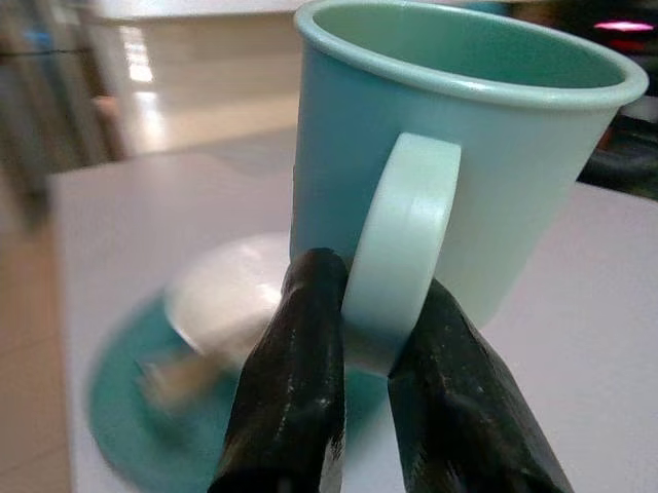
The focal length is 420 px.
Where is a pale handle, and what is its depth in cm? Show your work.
Location: (452, 175)
Opposite edges: (365, 365), (430, 138)
Apparent size = sqrt((430 - 365)**2 + (365 - 138)**2) = 236 px
Actual size ~ 4.4 cm
Depth = focal length * actual size / apparent size = 420 * 4.4 / 236 = 7.8 cm
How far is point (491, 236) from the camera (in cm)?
10.5
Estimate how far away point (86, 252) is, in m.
0.497
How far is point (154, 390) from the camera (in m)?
0.268
